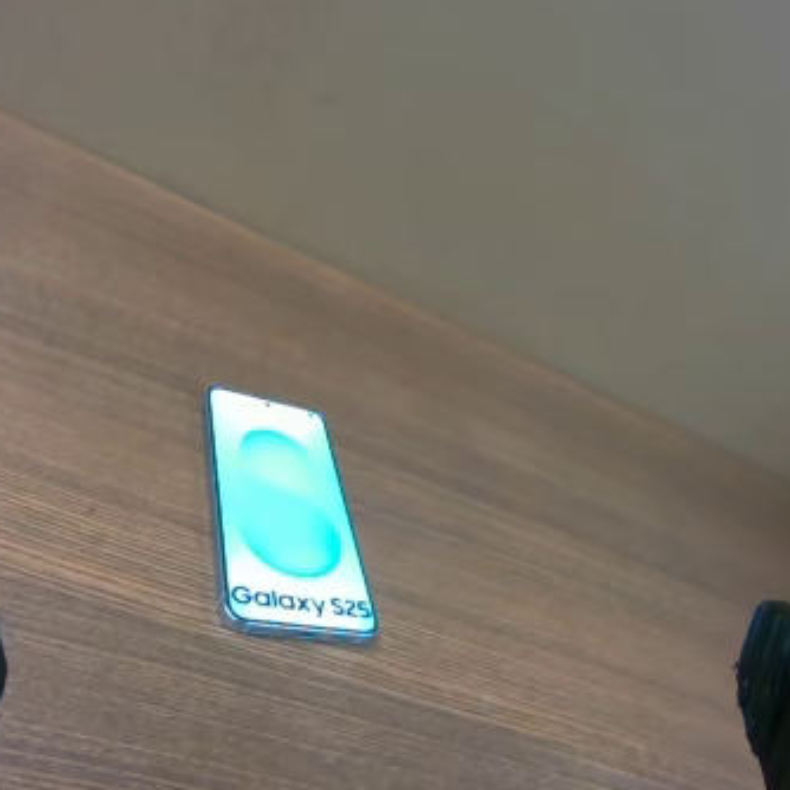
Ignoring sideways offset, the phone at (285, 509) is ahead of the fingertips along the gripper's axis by 219 millimeters.
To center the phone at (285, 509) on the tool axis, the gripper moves 46 millimeters left and 144 millimeters down.
